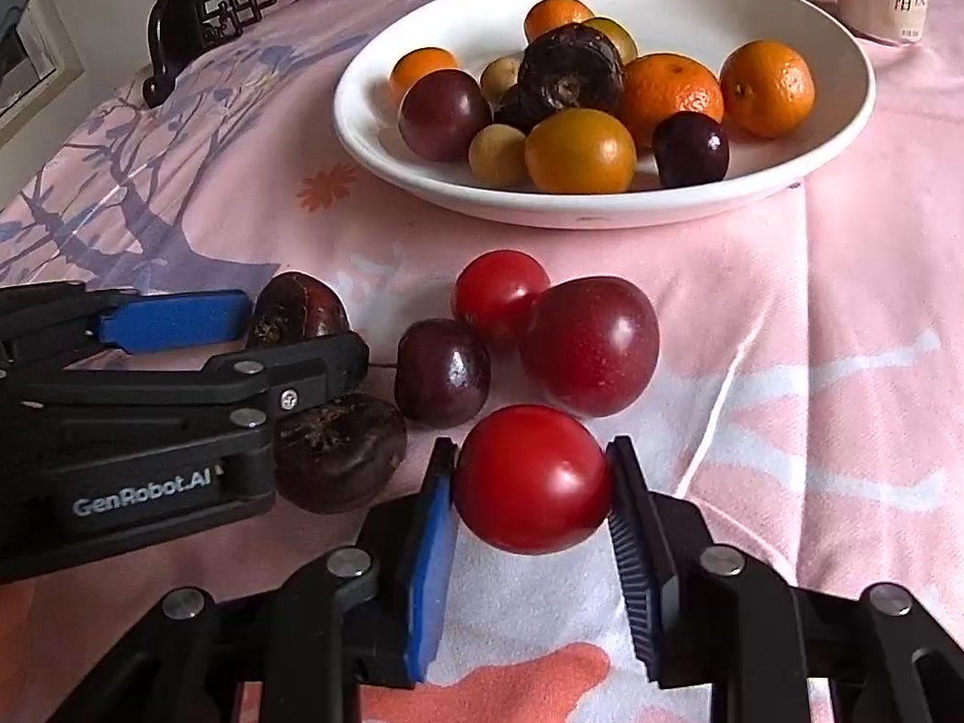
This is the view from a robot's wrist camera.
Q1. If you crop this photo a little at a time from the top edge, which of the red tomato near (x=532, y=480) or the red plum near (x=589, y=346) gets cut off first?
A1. the red plum

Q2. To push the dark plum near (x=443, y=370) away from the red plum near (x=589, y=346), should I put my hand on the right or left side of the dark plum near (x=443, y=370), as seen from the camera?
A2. right

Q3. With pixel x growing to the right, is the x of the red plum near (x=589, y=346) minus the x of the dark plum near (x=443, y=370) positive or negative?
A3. positive

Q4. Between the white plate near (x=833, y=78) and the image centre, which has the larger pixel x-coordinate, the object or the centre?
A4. the object

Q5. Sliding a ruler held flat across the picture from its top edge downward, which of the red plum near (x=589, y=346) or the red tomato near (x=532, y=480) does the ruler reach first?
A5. the red plum

